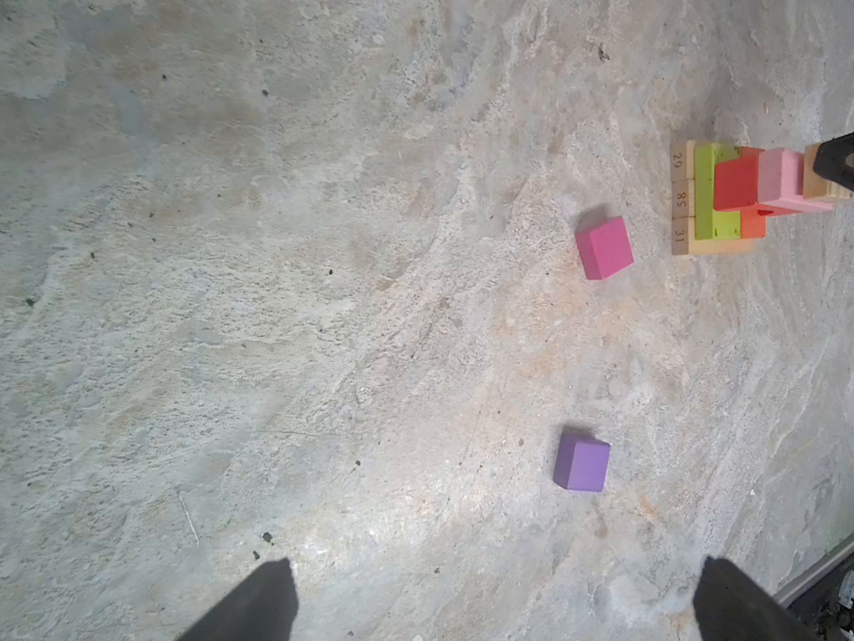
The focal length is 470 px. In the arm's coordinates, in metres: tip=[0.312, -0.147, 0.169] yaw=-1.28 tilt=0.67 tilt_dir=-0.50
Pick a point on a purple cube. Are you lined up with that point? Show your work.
Purple cube: at (583, 454)
Going straight down, the gripper lands at: (330, 421)
Gap right in the image ≈ 0.148 m
Gap up in the image ≈ -0.034 m
Image right, in the arm's axes = (cos(yaw), sin(yaw)) = (cos(-1.28), sin(-1.28)) = (0.287, -0.958)
Image up, in the arm's axes = (-sin(yaw), cos(yaw)) = (0.958, 0.287)
Move = gap right × image right + gap up × image up = 0.148 × (0.287, -0.958) + (-0.034) × (0.958, 0.287) = (0.010, -0.152) m
Goal = tip + move = (0.312, -0.147) + (0.010, -0.152) = (0.322, -0.299) m
Distance to move = √(0.010² + (-0.152)²) = 0.152 m
Lined up (within 0.02 m)? 0.152 ≥ 0.02, so no
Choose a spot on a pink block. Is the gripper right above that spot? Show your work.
Pink block: at (607, 252)
Going straight down, the gripper lands at: (330, 421)
Gap right in the image ≈ 0.164 m
Gap up in the image ≈ 0.084 m
Image right, in the arm's axes = (cos(yaw), sin(yaw)) = (cos(-1.28), sin(-1.28)) = (0.287, -0.958)
Image up, in the arm's axes = (-sin(yaw), cos(yaw)) = (0.958, 0.287)
Move = gap right × image right + gap up × image up = 0.164 × (0.287, -0.958) + 0.084 × (0.958, 0.287) = (0.128, -0.133) m
Goal = tip + move = (0.312, -0.147) + (0.128, -0.133) = (0.440, -0.280) m
Distance to move = √(0.128² + (-0.133)²) = 0.185 m
Lined up (within 0.02 m)? 0.185 ≥ 0.02, so no
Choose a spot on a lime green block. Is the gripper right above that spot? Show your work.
Lime green block: at (714, 225)
Going straight down, the gripper lands at: (330, 421)
Gap right in the image ≈ 0.248 m
Gap up in the image ≈ 0.103 m
Image right, in the arm's axes = (cos(yaw), sin(yaw)) = (cos(-1.28), sin(-1.28)) = (0.287, -0.958)
Image up, in the arm's axes = (-sin(yaw), cos(yaw)) = (0.958, 0.287)
Move = gap right × image right + gap up × image up = 0.248 × (0.287, -0.958) + 0.103 × (0.958, 0.287) = (0.170, -0.208) m
Goal = tip + move = (0.312, -0.147) + (0.170, -0.208) = (0.482, -0.355) m
Distance to move = √(0.170² + (-0.208)²) = 0.269 m
Lined up (within 0.02 m)? 0.269 ≥ 0.02, so no
